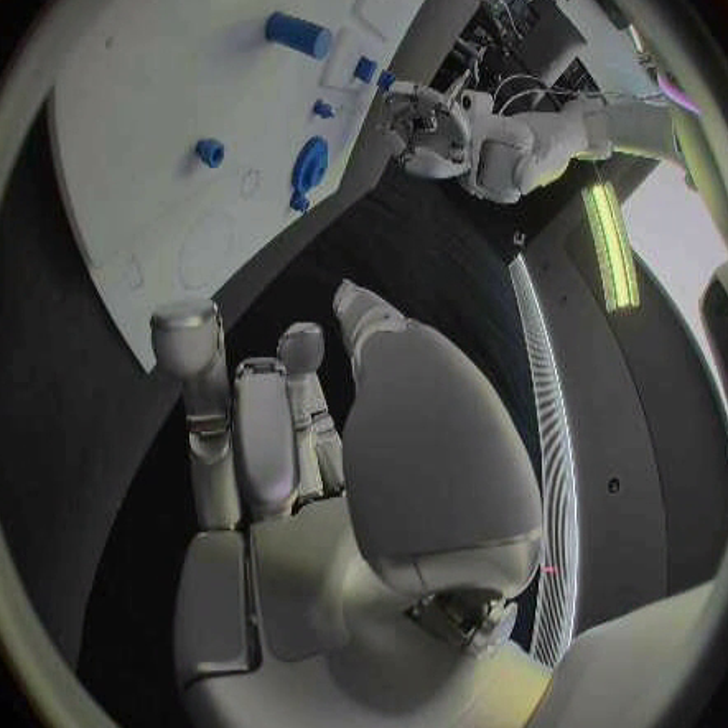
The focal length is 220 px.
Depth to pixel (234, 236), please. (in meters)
about 0.183 meters

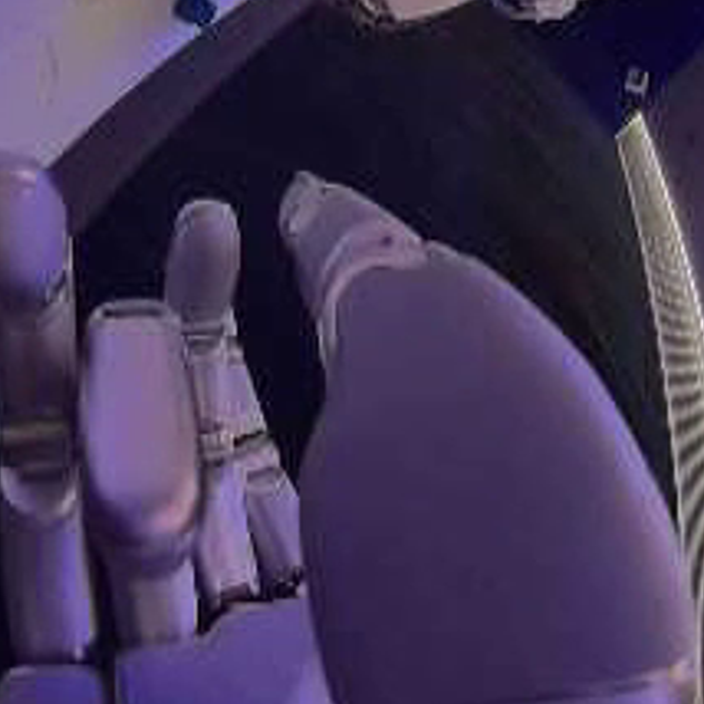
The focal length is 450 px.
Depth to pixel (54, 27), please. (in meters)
about 0.141 meters

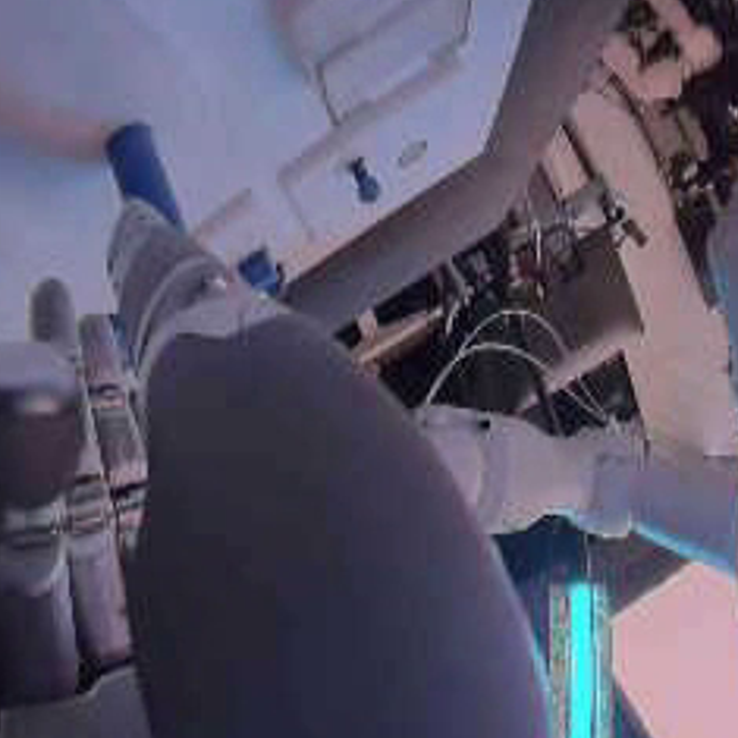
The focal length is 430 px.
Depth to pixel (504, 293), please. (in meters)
about 0.982 meters

